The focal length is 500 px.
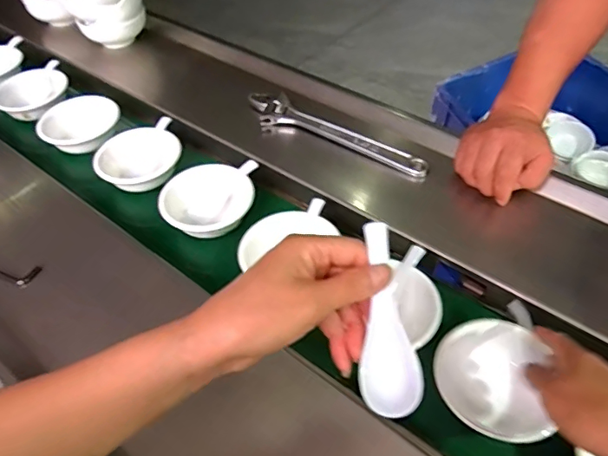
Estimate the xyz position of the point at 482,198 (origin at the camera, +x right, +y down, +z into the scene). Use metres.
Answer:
(0.221, -0.036, 0.615)

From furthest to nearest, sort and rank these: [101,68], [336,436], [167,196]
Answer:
[101,68], [167,196], [336,436]

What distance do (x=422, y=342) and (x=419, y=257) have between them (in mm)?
96

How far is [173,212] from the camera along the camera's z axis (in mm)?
628

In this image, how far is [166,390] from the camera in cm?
29.1

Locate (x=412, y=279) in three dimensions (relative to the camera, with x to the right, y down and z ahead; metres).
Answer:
(0.114, 0.054, 0.524)

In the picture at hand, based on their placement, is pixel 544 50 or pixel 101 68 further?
pixel 101 68

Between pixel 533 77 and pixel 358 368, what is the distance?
473mm

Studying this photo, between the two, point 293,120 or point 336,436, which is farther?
point 293,120

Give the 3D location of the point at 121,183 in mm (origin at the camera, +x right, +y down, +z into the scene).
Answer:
(-242, -59, 670)

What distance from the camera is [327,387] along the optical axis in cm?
58.3

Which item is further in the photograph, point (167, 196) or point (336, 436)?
point (167, 196)

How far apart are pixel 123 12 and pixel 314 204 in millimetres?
533

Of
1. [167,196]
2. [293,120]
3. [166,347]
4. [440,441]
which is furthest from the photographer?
[293,120]

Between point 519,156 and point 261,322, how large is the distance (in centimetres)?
40.9

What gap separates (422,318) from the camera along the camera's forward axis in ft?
1.635

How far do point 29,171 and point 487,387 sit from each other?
1.300 metres

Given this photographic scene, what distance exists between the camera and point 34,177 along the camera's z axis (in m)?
1.377

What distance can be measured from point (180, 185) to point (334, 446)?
0.369m

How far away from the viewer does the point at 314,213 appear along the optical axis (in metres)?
0.595

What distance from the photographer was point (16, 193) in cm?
139.1

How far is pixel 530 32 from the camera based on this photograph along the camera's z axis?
0.607 meters

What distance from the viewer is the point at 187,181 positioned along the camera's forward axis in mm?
657
